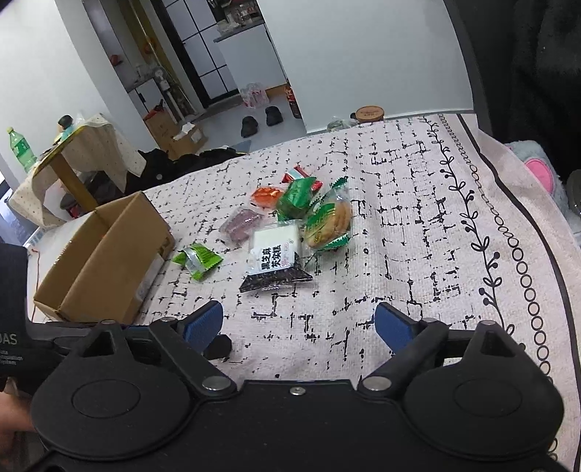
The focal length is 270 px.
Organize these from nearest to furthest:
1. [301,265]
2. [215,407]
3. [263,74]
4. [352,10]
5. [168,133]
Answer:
[215,407], [301,265], [352,10], [168,133], [263,74]

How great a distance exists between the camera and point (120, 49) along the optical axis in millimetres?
2092

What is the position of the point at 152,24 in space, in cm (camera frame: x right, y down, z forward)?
(-163.7, -248.4, 216.8)

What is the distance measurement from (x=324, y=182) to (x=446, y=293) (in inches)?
7.71

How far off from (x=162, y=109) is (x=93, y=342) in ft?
7.286

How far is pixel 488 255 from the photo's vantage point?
17.9cm

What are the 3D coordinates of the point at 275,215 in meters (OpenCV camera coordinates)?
(-0.018, -0.025, 0.335)

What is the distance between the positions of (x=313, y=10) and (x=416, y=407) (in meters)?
1.341

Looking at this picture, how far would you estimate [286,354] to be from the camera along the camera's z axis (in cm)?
21.6

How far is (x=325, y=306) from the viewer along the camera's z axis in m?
0.235

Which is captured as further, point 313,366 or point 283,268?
point 283,268

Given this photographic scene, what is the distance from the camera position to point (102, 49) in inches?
47.49

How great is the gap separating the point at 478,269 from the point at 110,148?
1.455 m

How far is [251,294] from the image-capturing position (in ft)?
0.882

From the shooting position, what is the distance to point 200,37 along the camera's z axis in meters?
2.366

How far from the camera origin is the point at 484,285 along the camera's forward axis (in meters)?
0.167

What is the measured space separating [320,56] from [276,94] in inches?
53.22

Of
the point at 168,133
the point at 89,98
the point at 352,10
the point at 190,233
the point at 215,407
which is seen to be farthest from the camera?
the point at 168,133

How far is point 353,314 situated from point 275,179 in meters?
0.248

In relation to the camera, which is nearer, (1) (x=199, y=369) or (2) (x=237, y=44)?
(1) (x=199, y=369)

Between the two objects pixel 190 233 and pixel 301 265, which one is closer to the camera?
pixel 301 265

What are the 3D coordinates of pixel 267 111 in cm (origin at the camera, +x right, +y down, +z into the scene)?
(-16.4, -87.6, 179.3)

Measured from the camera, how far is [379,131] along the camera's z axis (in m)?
0.364
